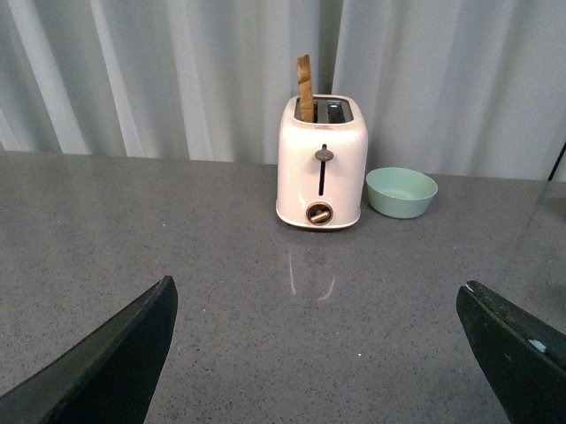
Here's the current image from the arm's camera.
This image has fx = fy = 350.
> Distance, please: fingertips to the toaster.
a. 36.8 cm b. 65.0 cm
a
